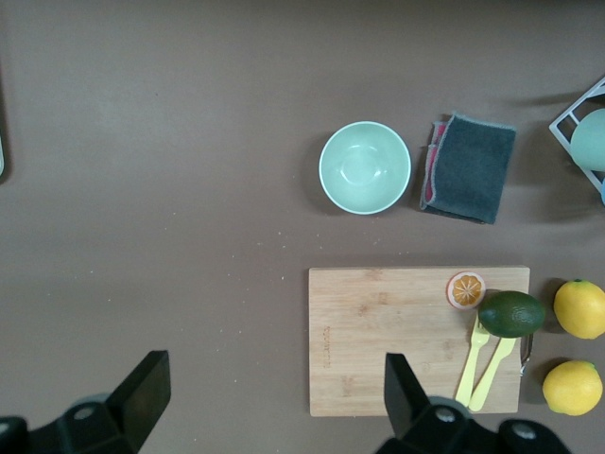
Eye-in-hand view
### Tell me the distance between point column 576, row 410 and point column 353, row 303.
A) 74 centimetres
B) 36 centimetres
B

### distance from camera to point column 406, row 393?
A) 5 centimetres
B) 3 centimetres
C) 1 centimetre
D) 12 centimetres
D

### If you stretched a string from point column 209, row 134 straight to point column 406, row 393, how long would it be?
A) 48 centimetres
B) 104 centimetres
A

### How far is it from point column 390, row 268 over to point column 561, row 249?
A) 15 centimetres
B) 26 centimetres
B

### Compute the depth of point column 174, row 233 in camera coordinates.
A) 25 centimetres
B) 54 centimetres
B

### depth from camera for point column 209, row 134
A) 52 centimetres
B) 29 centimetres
A

